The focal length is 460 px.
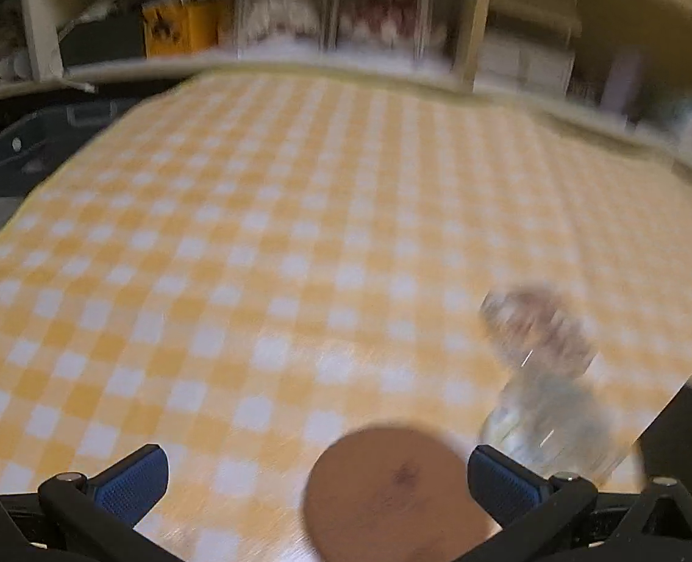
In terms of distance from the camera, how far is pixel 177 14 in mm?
599

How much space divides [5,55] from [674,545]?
107.3cm

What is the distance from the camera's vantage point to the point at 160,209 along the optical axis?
1.151 feet

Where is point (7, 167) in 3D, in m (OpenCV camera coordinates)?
(-0.568, -0.219, 0.606)

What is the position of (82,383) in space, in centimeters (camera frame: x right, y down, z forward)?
(-15.5, 5.7, 23.1)

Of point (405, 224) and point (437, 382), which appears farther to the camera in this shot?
point (405, 224)

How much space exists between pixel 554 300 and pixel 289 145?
288 millimetres

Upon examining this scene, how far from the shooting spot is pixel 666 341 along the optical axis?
12.92 inches

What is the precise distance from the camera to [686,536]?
61mm

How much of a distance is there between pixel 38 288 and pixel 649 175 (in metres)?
0.721

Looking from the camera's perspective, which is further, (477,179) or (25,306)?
(477,179)

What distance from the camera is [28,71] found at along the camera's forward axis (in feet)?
2.024

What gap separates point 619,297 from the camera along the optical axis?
1.174ft

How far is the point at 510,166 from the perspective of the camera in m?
0.474

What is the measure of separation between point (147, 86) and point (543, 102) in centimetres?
60.9

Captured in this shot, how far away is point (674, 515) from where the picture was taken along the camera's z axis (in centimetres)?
6.8

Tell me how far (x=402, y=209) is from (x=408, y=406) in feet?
0.621

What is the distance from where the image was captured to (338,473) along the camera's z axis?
21.5cm

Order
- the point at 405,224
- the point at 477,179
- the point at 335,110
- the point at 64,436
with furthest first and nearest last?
the point at 335,110
the point at 477,179
the point at 405,224
the point at 64,436

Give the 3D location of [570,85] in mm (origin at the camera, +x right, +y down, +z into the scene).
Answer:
(385, -348, 665)

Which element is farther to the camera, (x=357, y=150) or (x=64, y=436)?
(x=357, y=150)

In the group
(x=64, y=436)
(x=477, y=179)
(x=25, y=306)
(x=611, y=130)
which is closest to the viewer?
(x=64, y=436)

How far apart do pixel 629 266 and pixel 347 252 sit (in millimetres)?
285
